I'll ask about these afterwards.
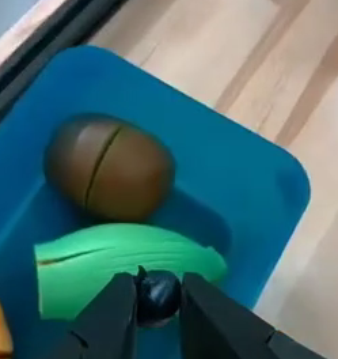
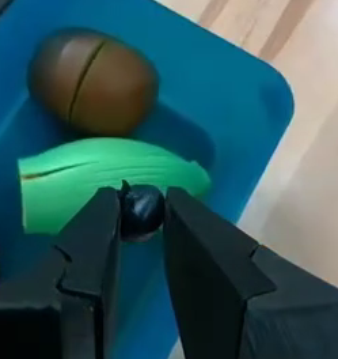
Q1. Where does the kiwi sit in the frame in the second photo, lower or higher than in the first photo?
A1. higher

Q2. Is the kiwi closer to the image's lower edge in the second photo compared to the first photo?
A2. no

